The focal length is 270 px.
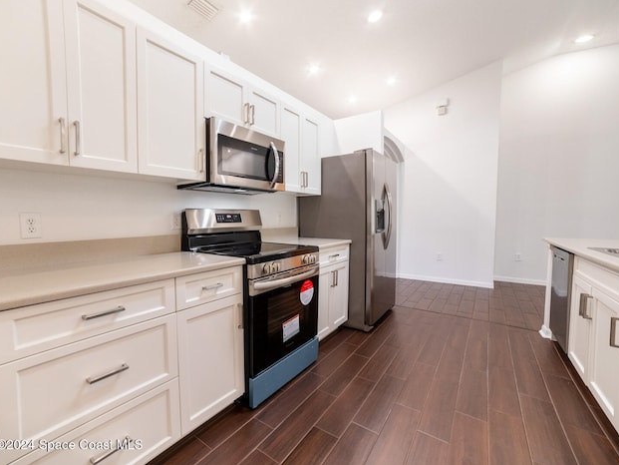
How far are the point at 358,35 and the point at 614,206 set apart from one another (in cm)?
455

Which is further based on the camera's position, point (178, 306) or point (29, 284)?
point (178, 306)

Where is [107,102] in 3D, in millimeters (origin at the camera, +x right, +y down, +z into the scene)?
(-972, -626, 1301)

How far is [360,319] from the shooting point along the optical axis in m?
2.72

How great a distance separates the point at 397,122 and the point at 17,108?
4.89 m

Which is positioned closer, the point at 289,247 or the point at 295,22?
the point at 289,247

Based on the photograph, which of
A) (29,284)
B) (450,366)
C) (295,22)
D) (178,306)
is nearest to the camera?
(29,284)

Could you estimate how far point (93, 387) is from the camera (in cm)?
102

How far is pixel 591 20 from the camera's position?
10.9 feet

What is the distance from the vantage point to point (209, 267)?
1383 millimetres

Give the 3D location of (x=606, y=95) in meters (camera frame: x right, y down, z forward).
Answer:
(4.47, -2.06, 3.96)

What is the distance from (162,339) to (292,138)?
1902 millimetres

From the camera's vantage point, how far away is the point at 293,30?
2651 mm

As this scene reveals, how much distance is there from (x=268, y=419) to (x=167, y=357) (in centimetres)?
72

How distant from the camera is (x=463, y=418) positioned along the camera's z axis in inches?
60.5

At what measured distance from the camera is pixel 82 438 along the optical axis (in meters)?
1.00

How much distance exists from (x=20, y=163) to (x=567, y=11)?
5224 mm

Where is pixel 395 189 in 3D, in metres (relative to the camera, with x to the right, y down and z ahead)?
(1.04, -0.52, 3.22)

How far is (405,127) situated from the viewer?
15.6ft

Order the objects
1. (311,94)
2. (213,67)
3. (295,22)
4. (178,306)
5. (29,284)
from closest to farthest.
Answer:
(29,284)
(178,306)
(213,67)
(295,22)
(311,94)

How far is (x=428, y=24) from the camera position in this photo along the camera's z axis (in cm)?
293

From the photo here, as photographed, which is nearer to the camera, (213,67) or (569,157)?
(213,67)

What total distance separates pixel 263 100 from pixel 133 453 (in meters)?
2.24
